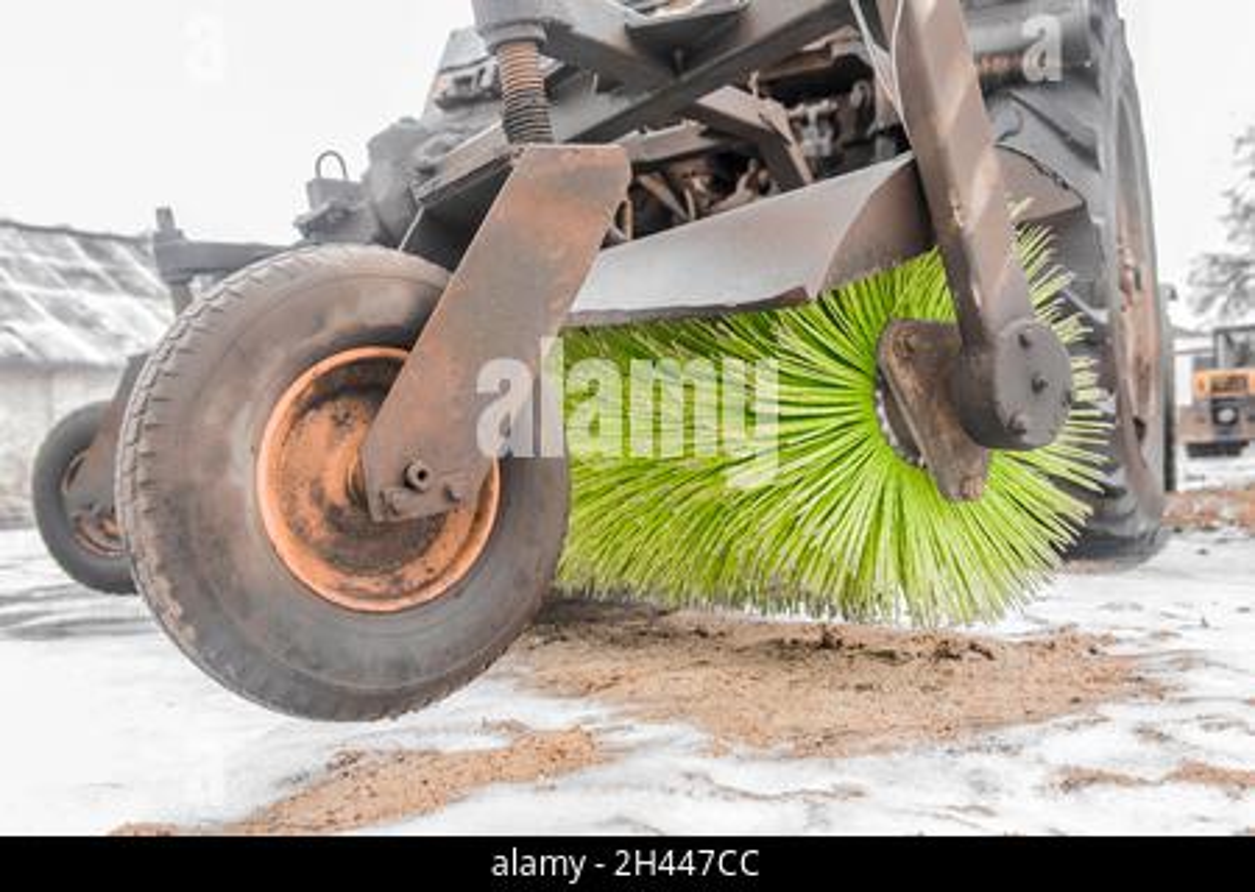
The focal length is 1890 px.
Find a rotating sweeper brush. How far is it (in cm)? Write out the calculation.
Position in the image: (821, 469)
Opposite edges: (575, 469), (1100, 464)
Apparent size = √((1100 - 575)² + (469 - 464)²) = 525 px
Actual size ≈ 77.4 cm
Distance from the camera = focal length · actual size / apparent size = 1890 · 77.4 / 525 = 278.6 cm
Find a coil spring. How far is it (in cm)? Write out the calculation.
Position in the image: (522, 93)
Opposite edges: (517, 43), (531, 140)
Apparent size = √((531 - 517)² + (140 - 43)²) = 98 px
Actual size ≈ 12.5 cm
Distance from the camera = focal length · actual size / apparent size = 1890 · 12.5 / 98 = 241.1 cm
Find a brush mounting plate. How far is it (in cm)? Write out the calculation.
Position in the image: (932, 405)
Opposite edges: (904, 321), (966, 500)
Apparent size = √((966 - 904)² + (500 - 321)²) = 189 px
Actual size ≈ 27.0 cm
Distance from the camera = focal length · actual size / apparent size = 1890 · 27.0 / 189 = 270.0 cm
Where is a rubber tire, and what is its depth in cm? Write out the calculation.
Position in the image: (1128, 458)
Opposite edges: (1111, 6), (1133, 558)
Apparent size = √((1133 - 1111)² + (558 - 6)²) = 552 px
Actual size ≈ 103.8 cm
Distance from the camera = focal length · actual size / apparent size = 1890 · 103.8 / 552 = 355.4 cm
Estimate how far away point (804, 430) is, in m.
2.760
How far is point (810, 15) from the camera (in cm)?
251.2
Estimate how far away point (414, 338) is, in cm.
226.4
